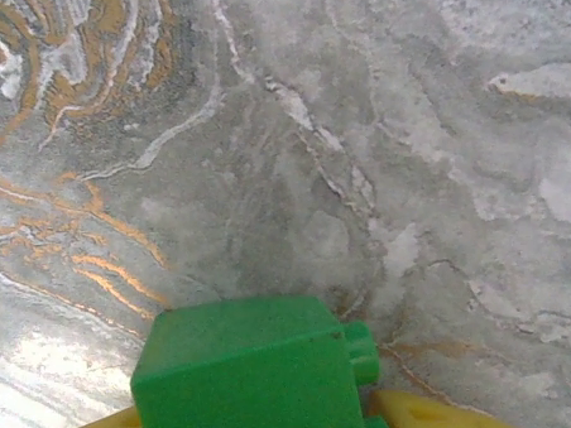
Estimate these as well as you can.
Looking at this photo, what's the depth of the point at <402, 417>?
I'd say 7.8 centimetres.
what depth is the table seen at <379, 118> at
Around 8.7 centimetres.
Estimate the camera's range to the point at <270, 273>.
That's 9.1 centimetres.
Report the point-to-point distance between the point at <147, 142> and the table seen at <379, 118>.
Straight line: 4.1 centimetres.
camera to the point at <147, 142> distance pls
8.9 centimetres.
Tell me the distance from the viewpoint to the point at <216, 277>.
I'd say 9.1 centimetres.
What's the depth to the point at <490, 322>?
Depth: 9.0 centimetres.
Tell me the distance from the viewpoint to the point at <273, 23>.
The camera is 8.6 centimetres from the point at <273, 23>.
